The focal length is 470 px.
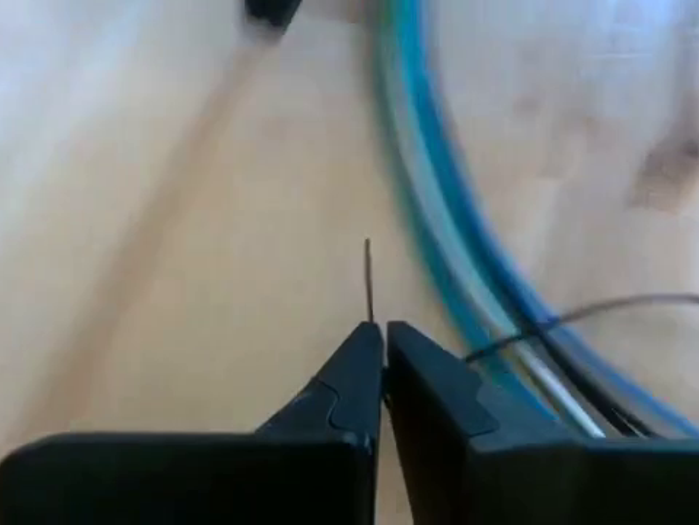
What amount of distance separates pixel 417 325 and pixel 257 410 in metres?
0.045

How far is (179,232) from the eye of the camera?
128mm

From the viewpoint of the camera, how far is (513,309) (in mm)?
122

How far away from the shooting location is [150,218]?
129mm

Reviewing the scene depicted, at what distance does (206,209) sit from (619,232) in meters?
0.114

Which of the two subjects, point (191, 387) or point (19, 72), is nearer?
point (191, 387)

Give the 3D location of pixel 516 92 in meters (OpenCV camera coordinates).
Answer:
(0.050, -0.051, 0.145)

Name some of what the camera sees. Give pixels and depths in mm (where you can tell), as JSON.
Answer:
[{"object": "cables", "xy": [444, 219]}, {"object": "thin black ziptie", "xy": [367, 277], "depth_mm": 126}]

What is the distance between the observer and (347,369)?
0.079 metres

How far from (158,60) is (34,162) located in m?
0.049

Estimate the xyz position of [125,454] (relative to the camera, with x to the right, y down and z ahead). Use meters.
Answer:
(-0.016, 0.014, 0.033)

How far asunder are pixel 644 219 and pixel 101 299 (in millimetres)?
149

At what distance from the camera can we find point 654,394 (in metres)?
0.118

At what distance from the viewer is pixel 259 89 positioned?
0.143m

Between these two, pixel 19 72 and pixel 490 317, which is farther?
pixel 19 72

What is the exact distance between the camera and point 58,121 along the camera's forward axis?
13.8 centimetres

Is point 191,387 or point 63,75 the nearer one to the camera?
point 191,387

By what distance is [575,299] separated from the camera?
0.125 meters
